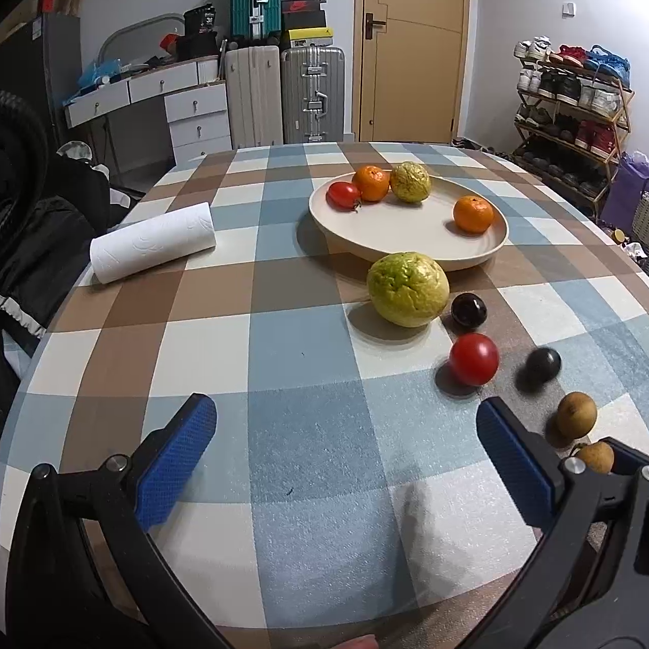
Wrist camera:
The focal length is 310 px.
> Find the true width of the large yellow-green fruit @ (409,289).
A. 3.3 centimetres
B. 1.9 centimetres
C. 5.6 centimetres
C
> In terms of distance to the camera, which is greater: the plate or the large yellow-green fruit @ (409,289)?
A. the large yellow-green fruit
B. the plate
B
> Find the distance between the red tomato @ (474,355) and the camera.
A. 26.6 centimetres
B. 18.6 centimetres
B
